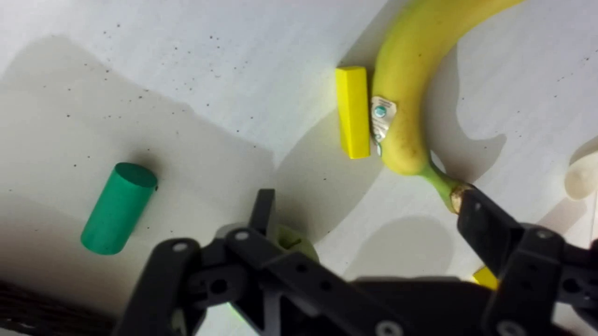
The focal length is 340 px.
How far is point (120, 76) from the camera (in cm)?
22.7
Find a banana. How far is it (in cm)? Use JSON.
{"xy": [435, 21], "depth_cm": 20.9}
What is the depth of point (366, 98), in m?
0.226
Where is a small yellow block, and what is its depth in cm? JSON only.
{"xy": [352, 78], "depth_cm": 22.0}
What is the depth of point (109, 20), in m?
0.216
